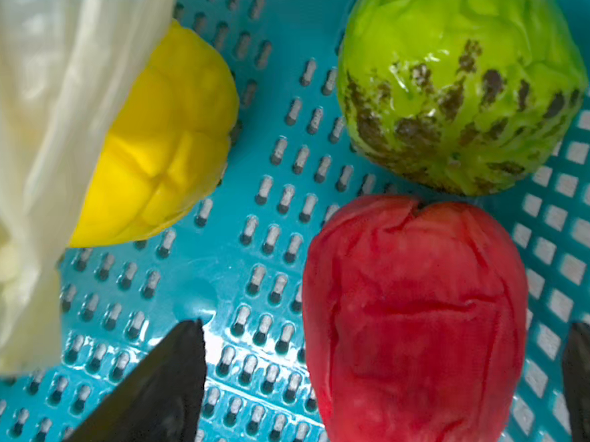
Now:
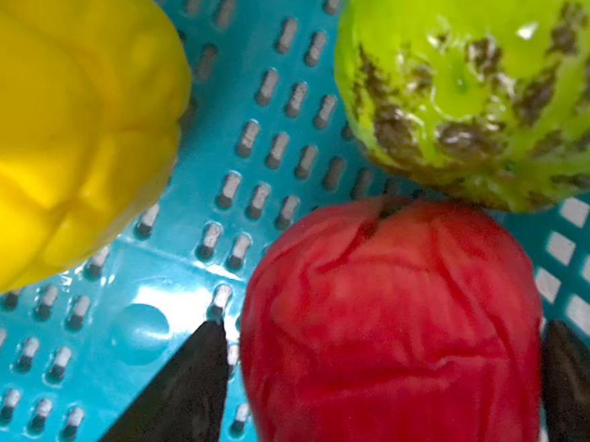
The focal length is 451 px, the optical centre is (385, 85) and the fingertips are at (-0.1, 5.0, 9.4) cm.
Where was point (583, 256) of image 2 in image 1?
[536, 238]
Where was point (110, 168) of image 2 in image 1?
[188, 154]
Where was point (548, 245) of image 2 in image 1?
[514, 234]
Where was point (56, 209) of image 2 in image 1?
[155, 178]
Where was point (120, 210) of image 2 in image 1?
[192, 187]
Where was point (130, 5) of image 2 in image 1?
[201, 50]
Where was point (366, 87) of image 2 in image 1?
[351, 99]
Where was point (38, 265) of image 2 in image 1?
[139, 221]
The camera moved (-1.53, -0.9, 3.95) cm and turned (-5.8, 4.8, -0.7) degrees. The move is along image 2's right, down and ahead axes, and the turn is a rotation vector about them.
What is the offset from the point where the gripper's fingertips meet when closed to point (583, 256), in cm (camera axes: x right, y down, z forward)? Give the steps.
In image 1: (536, 238)
Lens distortion: small
With the camera's turn undone = (536, 238) rotated by (5.8, -4.8, 0.7) degrees = (490, 187)
Parallax in x = 490 - 583 = -93 px
Pixels from centre = 490 - 385 = 105 px
Depth = (focal length · move right - pixels from centre · move ahead) / parallax = (451 · (-1.53) - 105 · 3.95) / (-93) = (-690.03 - 414.75) / (-93) = -1104.78 / (-93) = 11.9 cm
Right of the camera ≈ 5.2 cm
Down from the camera ≈ 4.2 cm
Offset = (right, down, depth) - fingertips = (5.2, 4.2, 11.9) - (-0.1, 5.0, 9.4) = (5.3, -0.8, 2.5) cm
Between the fingers? no
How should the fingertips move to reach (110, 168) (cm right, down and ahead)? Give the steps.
In image 1: (188, 154)
Lens distortion: small
With the camera's turn undone = (188, 154) rotated by (5.8, -4.8, 0.7) degrees = (143, 107)
Parallax in y = 107 - 168 = -61 px
Pixels from centre = 107 - 85 = 22 px
Depth = (focal length · move down - pixels from centre · move ahead) / parallax = (451 · (-0.9) - 22 · 3.95) / (-61) = (-405.9 - 86.9) / (-61) = -492.8 / (-61) = 8.1 cm
Right of the camera = (x - centre x) · depth / focal length = (110 - 385) · 8.1 / 451 = -4.9 cm
Down from the camera = (y - centre y) · depth / focal length = (168 - 85) · 8.1 / 451 = 1.5 cm
Offset = (right, down, depth) - fingertips = (-4.9, 1.5, 8.1) - (-0.1, 5.0, 9.4) = (-4.8, -3.5, -1.3) cm
Between the fingers? no
